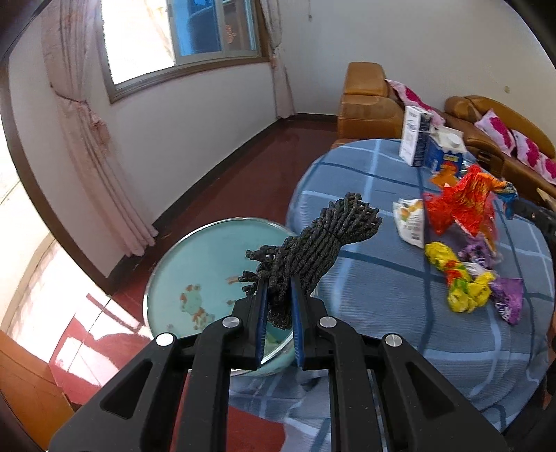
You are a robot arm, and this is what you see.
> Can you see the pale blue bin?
Yes.
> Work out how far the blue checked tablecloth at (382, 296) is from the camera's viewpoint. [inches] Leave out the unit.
7.6
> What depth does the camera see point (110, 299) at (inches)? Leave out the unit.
34.6
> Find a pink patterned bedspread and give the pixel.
Not in the image.
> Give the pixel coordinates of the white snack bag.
(410, 219)
